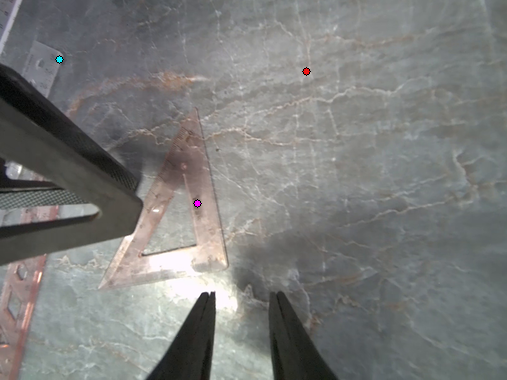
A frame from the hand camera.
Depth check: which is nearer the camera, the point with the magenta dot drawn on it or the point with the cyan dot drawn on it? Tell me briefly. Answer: The nearer one is the point with the magenta dot drawn on it.
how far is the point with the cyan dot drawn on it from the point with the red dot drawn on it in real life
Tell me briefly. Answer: About 173 millimetres apart.
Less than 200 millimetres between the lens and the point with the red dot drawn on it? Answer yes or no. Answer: Yes.
